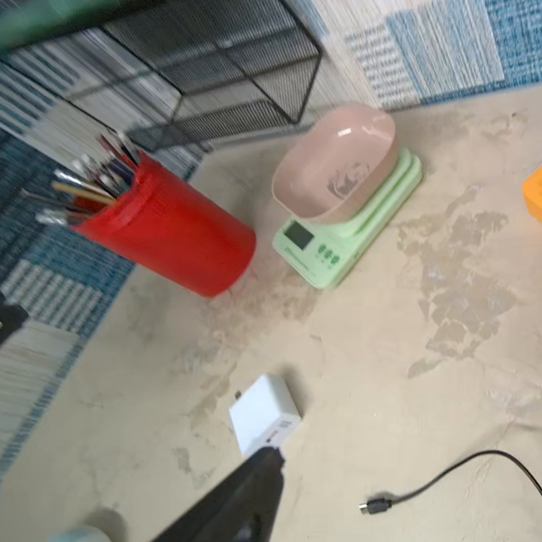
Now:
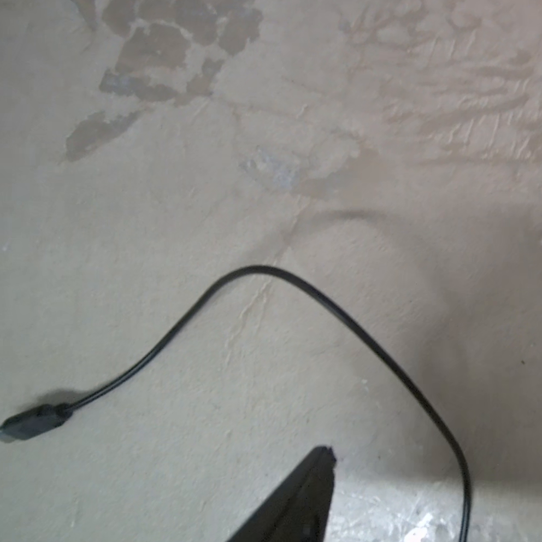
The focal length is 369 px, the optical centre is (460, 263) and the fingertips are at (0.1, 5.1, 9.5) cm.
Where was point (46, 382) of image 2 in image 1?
[381, 486]
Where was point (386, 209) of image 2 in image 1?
out of view
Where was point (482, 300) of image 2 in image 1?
out of view
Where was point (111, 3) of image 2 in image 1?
[435, 310]
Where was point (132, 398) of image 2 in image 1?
[418, 505]
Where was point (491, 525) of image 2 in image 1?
out of view
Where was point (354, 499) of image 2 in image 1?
out of view
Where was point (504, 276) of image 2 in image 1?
out of view
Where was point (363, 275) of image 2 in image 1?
[539, 462]
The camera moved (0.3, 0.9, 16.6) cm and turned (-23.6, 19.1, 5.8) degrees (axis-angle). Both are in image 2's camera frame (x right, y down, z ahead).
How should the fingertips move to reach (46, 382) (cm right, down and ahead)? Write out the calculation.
Match in image 1: (381, 486)
Lens distortion: small
Corrected for the turn = (381, 486) rotated by (23.6, -19.1, -5.8) degrees = (276, 337)
Disparity in x = 276 - 46 = 230 px
Pixels from centre = 276 - 460 = -184 px
Depth = (focal length * move right - pixels from centre * move ahead) / disparity = (369 * 0.3 - (-184) * 16.6) / 230 = (110.7 - (-3054.4)) / 230 = 3165.1 / 230 = 13.8 cm
Right of the camera: about -15.5 cm
Down from the camera: about 4.2 cm
Offset = (right, down, depth) - fingertips = (-15.5, 4.2, 13.8) - (0.1, 5.1, 9.5) = (-15.6, -0.9, 4.3) cm
Is that point where the fingertips would close? no
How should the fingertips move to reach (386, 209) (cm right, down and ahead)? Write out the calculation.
Match in image 1: out of view, so can't triangulate
Depth by eye: about 13.7 cm
Right of the camera = (x - centre x) * depth / focal length = (386 - 460) * 13.7 / 369 = -2.7 cm
Down from the camera = (y - centre y) * depth / focal length = (209 - 263) * 13.7 / 369 = -2.0 cm
Offset = (right, down, depth) - fingertips = (-2.7, -2.0, 13.7) - (0.1, 5.1, 9.5) = (-2.8, -7.1, 4.2) cm
Is that point where the fingertips would close? no
